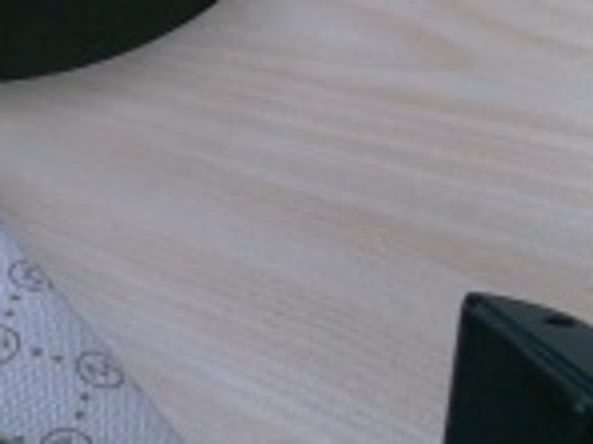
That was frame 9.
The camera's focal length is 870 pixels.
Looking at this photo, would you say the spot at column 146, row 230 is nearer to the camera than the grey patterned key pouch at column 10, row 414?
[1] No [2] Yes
[1] No
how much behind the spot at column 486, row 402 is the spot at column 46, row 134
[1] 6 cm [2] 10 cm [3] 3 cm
[2] 10 cm
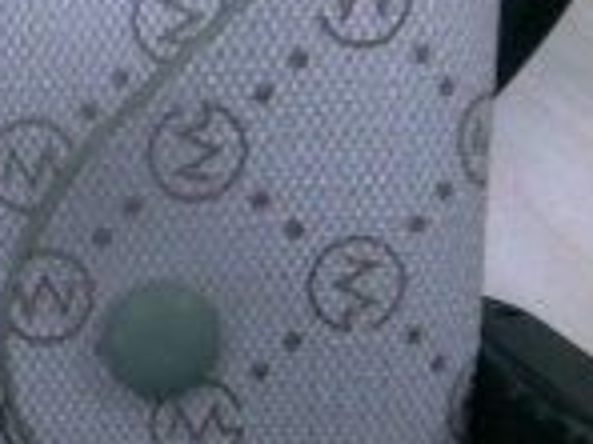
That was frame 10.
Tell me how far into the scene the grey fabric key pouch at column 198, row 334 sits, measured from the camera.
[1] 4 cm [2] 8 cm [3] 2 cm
[2] 8 cm
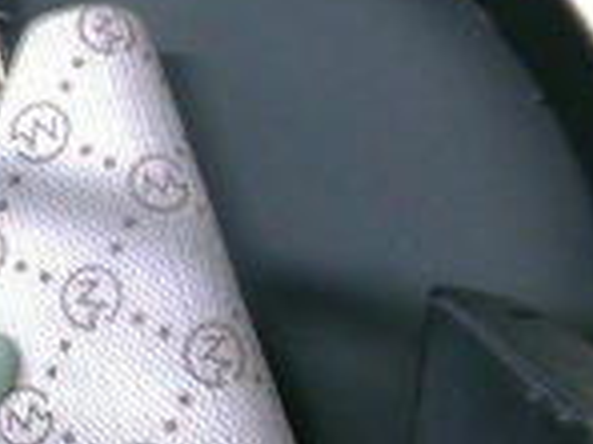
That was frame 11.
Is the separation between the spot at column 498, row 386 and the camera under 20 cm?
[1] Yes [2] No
[1] Yes
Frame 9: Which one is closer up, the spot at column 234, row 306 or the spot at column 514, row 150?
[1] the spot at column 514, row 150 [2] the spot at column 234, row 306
[2] the spot at column 234, row 306
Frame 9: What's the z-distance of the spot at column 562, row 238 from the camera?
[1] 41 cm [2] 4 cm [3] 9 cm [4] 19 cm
[4] 19 cm
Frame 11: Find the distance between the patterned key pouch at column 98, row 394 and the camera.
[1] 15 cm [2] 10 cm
[2] 10 cm
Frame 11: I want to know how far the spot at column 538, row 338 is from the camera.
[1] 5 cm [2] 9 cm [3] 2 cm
[2] 9 cm
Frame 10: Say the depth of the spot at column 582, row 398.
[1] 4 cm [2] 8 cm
[2] 8 cm
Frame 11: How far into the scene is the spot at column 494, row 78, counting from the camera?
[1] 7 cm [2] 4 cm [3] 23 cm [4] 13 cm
[4] 13 cm
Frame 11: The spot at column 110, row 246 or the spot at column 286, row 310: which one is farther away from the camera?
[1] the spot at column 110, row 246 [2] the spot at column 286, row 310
[2] the spot at column 286, row 310
